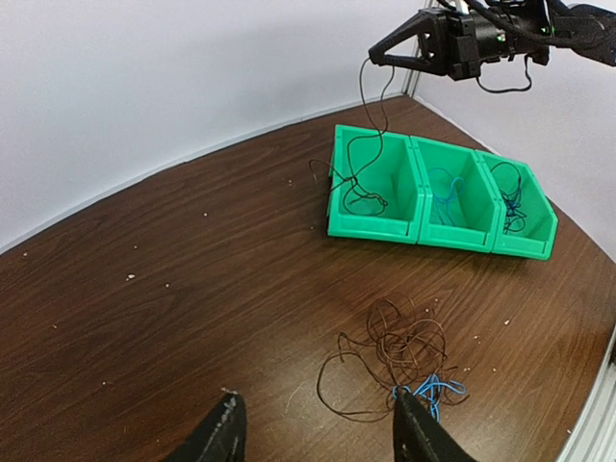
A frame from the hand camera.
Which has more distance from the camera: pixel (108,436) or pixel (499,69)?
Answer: pixel (499,69)
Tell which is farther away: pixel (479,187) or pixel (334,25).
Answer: pixel (334,25)
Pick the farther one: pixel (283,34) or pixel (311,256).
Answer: pixel (283,34)
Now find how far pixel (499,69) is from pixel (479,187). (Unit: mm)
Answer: 374
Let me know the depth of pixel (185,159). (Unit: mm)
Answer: 519
